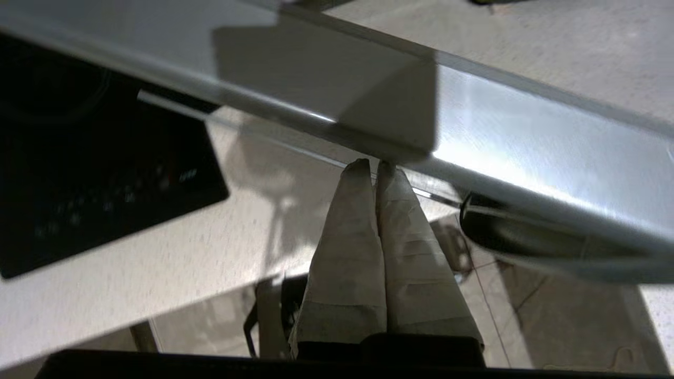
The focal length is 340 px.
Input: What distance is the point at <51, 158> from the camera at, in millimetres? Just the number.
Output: 384
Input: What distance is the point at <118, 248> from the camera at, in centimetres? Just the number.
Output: 38.6
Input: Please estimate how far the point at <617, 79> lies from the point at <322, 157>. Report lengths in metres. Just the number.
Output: 0.317
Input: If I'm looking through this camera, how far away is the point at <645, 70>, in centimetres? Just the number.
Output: 34.2
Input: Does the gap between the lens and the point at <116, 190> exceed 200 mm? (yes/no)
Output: Yes.
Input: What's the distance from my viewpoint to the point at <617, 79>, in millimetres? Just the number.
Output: 344
